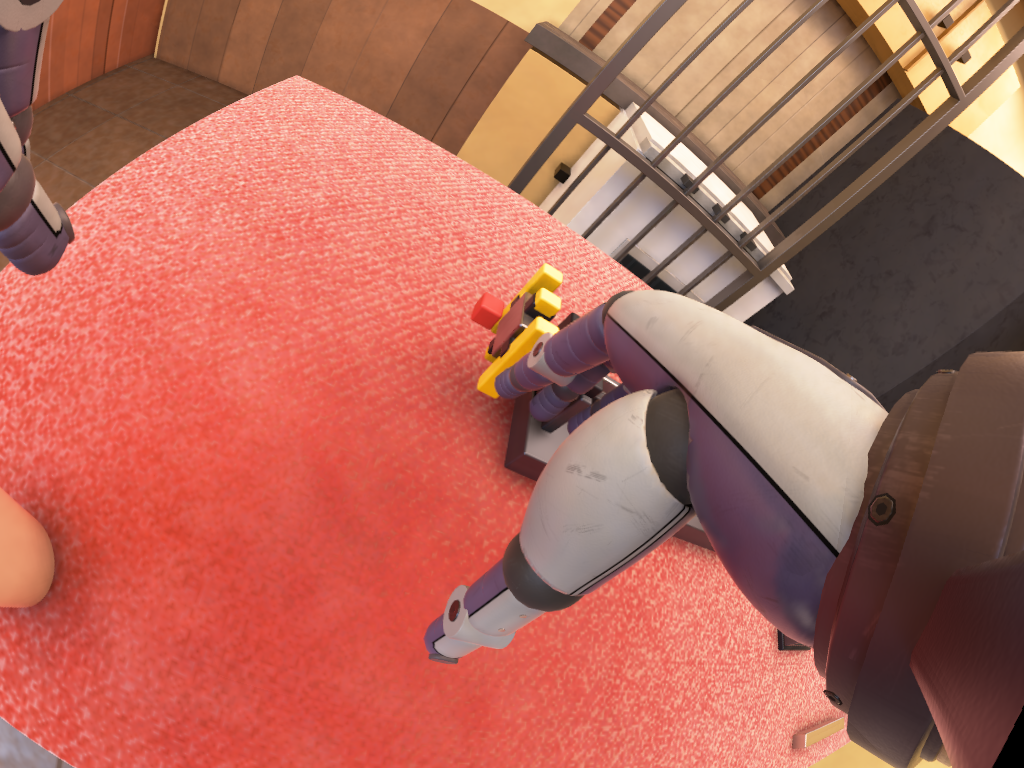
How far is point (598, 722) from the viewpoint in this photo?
0.774ft

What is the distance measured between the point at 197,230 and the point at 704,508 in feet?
1.178

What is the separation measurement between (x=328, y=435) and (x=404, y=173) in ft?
1.064

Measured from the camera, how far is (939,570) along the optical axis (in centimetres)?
2.5

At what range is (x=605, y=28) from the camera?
47.93 inches

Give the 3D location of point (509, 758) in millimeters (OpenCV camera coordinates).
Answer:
(-2, 229, 194)

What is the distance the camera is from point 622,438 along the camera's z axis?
0.267 ft

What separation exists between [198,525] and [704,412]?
0.772 feet

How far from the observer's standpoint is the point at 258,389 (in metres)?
0.234

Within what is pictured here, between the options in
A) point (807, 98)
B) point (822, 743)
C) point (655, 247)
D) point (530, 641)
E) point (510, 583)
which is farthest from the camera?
point (807, 98)

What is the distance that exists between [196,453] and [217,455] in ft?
0.042

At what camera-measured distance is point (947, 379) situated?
40mm

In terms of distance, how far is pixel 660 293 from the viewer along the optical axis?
0.114 meters

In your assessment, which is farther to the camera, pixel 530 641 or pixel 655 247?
pixel 655 247

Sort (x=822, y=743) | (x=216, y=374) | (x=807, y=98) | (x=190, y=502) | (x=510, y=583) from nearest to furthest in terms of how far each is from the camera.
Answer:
(x=510, y=583) → (x=190, y=502) → (x=216, y=374) → (x=822, y=743) → (x=807, y=98)

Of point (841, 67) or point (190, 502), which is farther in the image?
point (841, 67)

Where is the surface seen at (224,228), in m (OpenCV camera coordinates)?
(-0.224, -0.121, 0.270)

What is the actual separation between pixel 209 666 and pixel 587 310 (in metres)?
0.474

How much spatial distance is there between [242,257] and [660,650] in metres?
0.454

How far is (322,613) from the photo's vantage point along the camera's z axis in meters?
0.192

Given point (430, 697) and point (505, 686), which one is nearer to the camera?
point (430, 697)

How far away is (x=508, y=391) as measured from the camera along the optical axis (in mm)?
213

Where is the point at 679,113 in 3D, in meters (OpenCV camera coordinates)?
(0.682, -1.101, 1.429)
